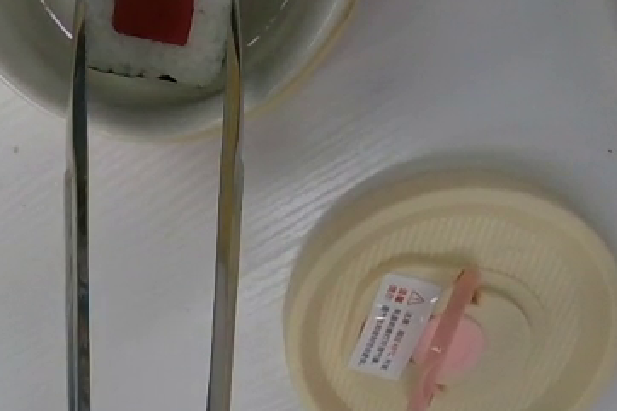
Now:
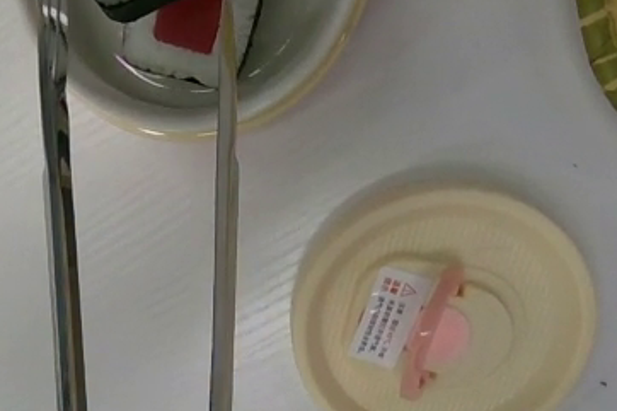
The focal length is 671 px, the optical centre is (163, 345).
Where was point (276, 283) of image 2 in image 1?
[268, 284]
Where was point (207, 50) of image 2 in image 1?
[182, 41]
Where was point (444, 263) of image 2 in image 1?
[457, 268]
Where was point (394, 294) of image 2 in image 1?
[400, 302]
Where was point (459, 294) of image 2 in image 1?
[473, 301]
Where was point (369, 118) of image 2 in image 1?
[372, 101]
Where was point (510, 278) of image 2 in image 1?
[531, 283]
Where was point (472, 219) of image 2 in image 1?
[491, 218]
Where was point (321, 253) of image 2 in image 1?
[318, 259]
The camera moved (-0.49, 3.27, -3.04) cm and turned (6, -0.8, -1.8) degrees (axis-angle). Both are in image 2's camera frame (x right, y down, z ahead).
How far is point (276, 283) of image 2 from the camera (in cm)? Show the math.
Match in image 1: (268, 284)
Lens distortion: small
With the camera's turn undone = (268, 284) rotated by (-6, 0.8, 1.8) degrees = (278, 358)
Shift in y = 358 − 283 = 75 px
Pixels from centre = 358 − 345 = 13 px
Depth = (focal length × move down − pixels from centre × move ahead) / shift = (671 × 3.27 − 13 × (-3.04)) / 75 = (2194.17 − (-39.52)) / 75 = 2233.69 / 75 = 29.8 cm
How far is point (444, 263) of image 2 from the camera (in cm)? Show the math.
Match in image 1: (457, 268)
Lens distortion: small
With the camera's turn undone = (457, 268) rotated by (-6, 0.8, 1.8) degrees = (468, 348)
Shift in y = 348 − 263 = 85 px
Pixels from centre = 348 − 345 = 3 px
Depth = (focal length × move down − pixels from centre × move ahead) / shift = (671 × 3.27 − 3 × (-3.04)) / 85 = (2194.17 − (-9.12)) / 85 = 2203.29 / 85 = 25.9 cm
